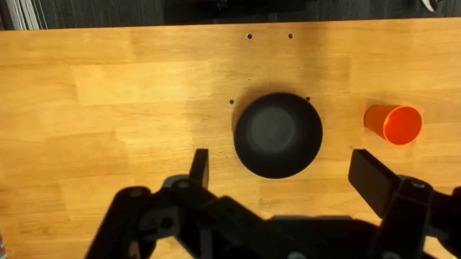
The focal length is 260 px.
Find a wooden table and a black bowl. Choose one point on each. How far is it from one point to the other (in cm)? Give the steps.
Wooden table: at (107, 136), depth ≈ 55.2 cm
Black bowl: at (275, 135), depth ≈ 56.4 cm
Offset across the image ≈ 35.2 cm
Depth offset = 56.4 - 55.2 = 1.2 cm
Straight-line distance = √(offset across the image² + depth offset²) = √(35.2² + 1.2²) = 35.2 cm
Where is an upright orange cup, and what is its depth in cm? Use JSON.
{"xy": [401, 125], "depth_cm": 55.4}
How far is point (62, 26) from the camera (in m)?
1.291
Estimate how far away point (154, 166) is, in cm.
57.4
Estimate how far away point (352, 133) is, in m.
0.582
